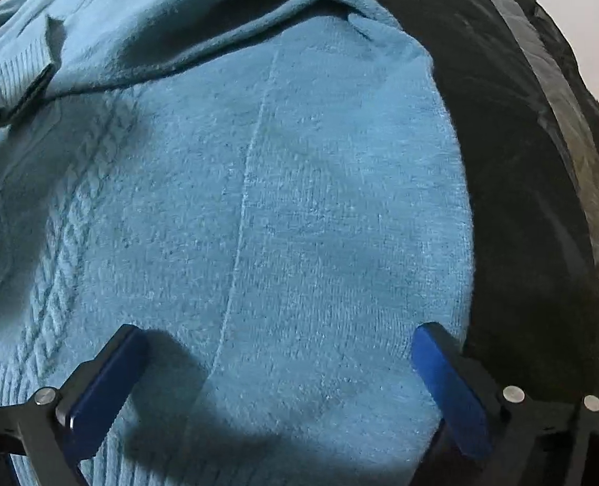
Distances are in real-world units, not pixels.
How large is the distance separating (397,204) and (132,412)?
0.128 m

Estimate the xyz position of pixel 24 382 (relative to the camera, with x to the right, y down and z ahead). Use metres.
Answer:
(-0.111, 0.061, 0.088)

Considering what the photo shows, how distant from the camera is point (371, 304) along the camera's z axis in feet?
0.373

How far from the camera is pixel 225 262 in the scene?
0.367 feet

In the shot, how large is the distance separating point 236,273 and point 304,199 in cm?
3.7

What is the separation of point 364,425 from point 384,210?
8.1 cm

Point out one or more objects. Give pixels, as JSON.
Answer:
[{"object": "ribbed cuff", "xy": [11, 90]}]

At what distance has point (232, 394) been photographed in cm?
10.0

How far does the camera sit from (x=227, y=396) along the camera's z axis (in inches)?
3.94

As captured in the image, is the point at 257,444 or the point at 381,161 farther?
the point at 381,161

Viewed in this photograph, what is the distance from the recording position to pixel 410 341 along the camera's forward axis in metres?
0.111

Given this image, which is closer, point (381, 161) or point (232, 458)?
point (232, 458)

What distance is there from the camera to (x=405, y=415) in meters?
0.101

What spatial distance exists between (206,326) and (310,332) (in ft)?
0.118

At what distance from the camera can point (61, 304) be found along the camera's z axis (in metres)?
0.100

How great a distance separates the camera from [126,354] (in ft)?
0.285

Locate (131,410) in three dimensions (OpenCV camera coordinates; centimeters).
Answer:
(-5.9, 6.2, 9.4)
